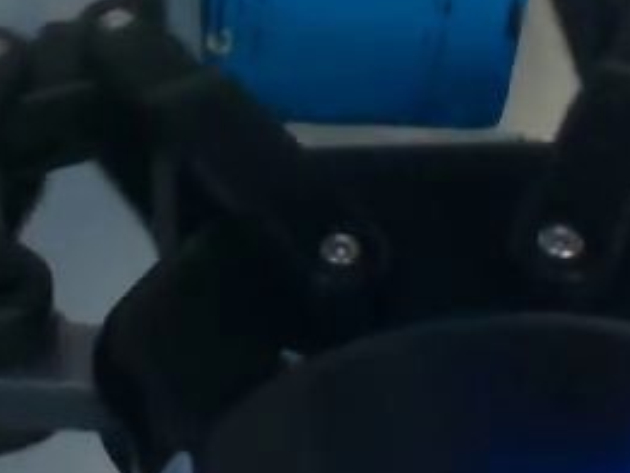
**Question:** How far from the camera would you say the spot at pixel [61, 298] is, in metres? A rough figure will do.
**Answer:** Looks like 0.32 metres.

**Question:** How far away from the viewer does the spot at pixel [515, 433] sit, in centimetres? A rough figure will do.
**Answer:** Maybe 12 centimetres.

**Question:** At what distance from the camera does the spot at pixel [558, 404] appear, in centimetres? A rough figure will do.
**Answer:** 12 centimetres.

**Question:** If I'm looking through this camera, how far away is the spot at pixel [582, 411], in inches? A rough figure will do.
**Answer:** It's 5 inches away.

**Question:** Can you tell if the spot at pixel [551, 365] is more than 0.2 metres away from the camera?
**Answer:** no

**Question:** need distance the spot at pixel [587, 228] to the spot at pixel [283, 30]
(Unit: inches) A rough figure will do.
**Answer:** Around 4 inches.

